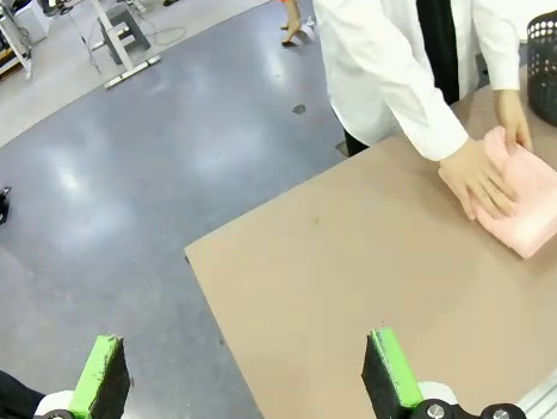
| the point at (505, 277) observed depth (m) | 0.7 |
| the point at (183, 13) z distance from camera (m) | 3.7 |
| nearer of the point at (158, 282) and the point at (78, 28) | point at (158, 282) |
